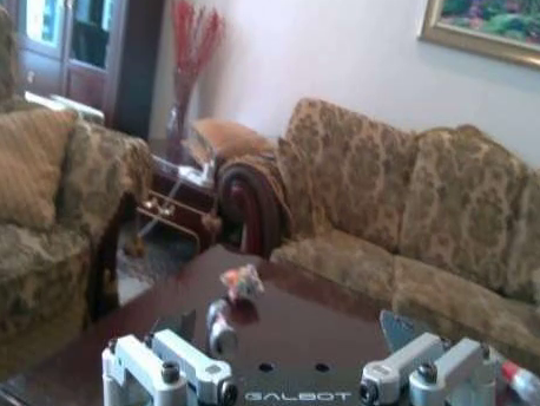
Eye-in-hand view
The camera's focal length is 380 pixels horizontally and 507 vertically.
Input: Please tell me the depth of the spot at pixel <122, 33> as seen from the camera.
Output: 246.3 cm or so.
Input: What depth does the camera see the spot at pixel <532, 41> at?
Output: 215.0 cm from the camera.
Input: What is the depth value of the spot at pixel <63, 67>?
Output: The camera is 262.3 cm from the spot at pixel <63, 67>.
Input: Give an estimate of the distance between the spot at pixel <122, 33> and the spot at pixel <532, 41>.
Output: About 246.7 cm, straight-line.
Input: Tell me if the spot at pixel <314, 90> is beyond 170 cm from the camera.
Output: Yes
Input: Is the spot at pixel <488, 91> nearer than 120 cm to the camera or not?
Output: No
